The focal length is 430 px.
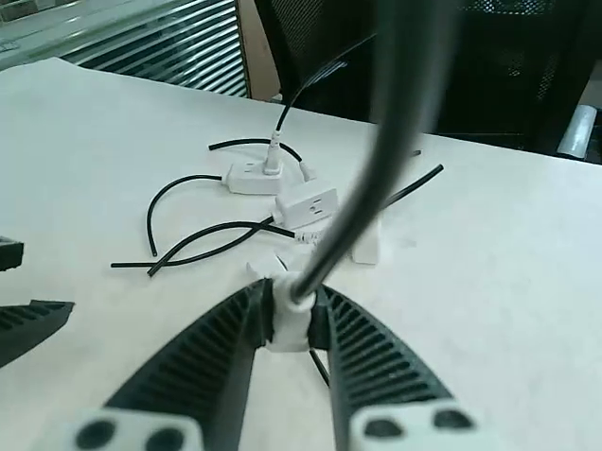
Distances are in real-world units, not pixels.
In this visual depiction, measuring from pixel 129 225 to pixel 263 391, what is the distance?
0.643 feet

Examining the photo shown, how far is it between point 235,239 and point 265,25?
1.510 ft

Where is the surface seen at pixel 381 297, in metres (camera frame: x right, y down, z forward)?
(0.056, 0.050, 0.295)

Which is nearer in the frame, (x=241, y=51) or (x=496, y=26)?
(x=496, y=26)

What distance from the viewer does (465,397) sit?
0.239 metres

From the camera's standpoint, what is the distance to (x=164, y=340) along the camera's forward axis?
277 millimetres

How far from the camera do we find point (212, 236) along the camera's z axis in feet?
1.146

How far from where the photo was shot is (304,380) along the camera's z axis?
0.251m

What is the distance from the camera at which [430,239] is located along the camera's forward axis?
336 mm

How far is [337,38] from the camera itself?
612 millimetres

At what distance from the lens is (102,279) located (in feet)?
1.050

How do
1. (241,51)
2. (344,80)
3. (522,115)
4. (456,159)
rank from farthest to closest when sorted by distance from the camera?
(241,51) > (344,80) > (522,115) > (456,159)

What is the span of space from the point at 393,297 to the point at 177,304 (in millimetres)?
150

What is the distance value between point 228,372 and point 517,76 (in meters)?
0.546

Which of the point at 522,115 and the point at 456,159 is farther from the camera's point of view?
the point at 522,115

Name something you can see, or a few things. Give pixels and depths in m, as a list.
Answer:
- white two-prong plug (286, 328): 0.127 m
- seated plug (274, 156): 0.369 m

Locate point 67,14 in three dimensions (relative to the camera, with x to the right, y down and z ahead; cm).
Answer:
(-47.5, -43.0, 88.0)

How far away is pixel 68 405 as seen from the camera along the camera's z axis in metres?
0.247
